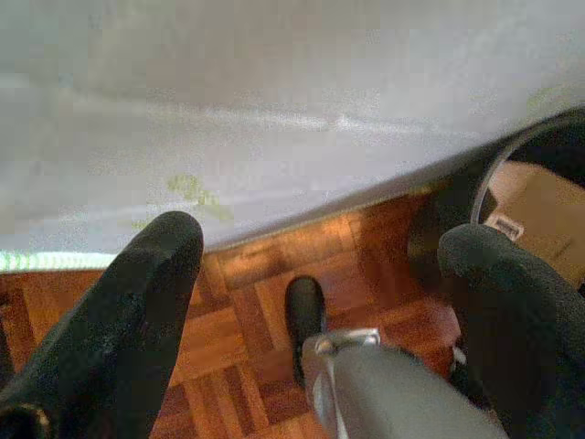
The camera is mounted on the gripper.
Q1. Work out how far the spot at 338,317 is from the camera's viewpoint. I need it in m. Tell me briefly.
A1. Roughly 0.663 metres.

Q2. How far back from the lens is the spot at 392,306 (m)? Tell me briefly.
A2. Roughly 0.670 metres from the viewpoint.

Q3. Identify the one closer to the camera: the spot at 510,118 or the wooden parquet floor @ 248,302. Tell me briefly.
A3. The closer one is the spot at 510,118.

